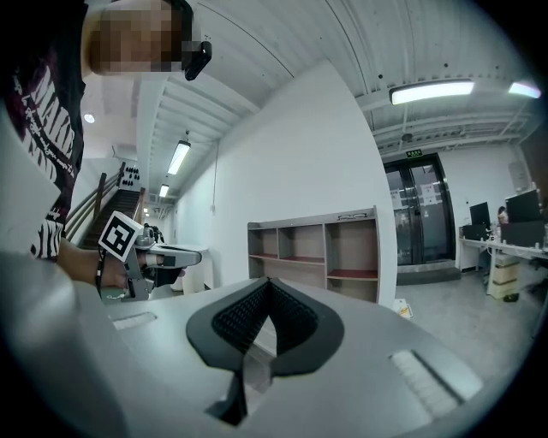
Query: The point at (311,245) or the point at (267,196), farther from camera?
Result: The point at (267,196)
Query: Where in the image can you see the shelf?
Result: (317,249)
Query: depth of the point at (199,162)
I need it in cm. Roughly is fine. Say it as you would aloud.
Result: Two hundred sixty-one centimetres
